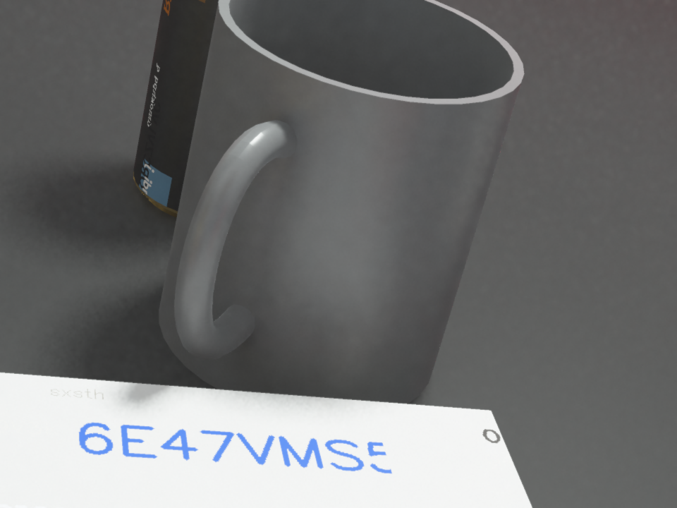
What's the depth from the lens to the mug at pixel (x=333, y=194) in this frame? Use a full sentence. Measured from the camera, the mug at pixel (x=333, y=194) is 398 mm away.
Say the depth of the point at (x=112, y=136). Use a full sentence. The range from the camera to the point at (x=112, y=136) is 563 mm.
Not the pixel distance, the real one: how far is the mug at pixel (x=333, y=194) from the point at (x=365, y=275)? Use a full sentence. As the crow flies, the mug at pixel (x=333, y=194) to the point at (x=365, y=275) is 27 mm.
